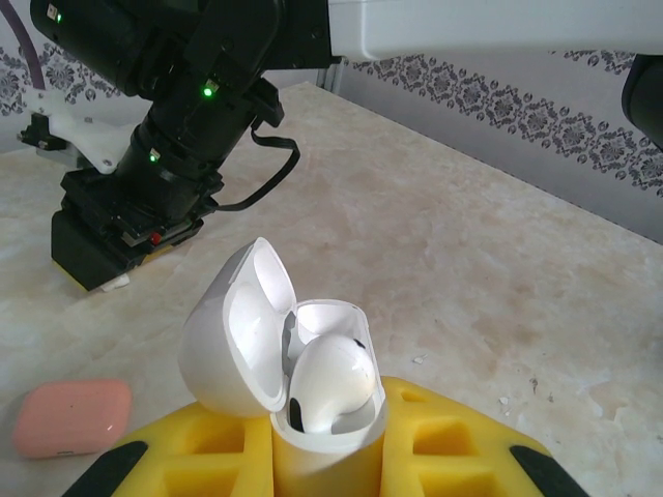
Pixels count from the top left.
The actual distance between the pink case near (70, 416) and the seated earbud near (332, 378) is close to 23.8 cm.
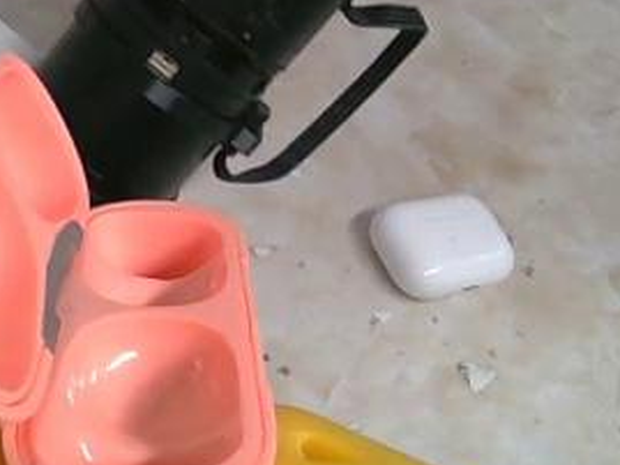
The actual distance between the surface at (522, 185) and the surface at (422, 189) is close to 5.7 cm.
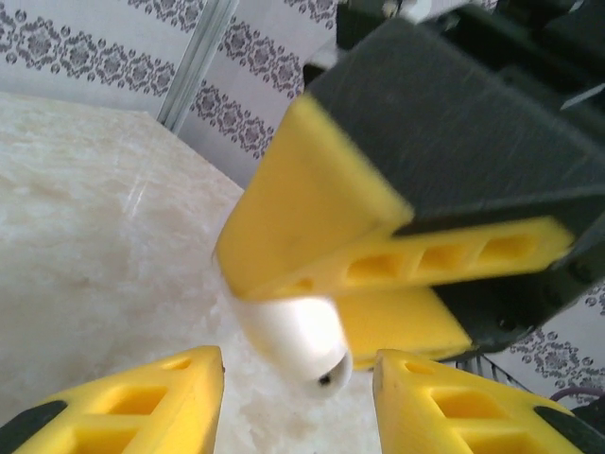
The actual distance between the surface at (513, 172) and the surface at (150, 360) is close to 28.3 cm.
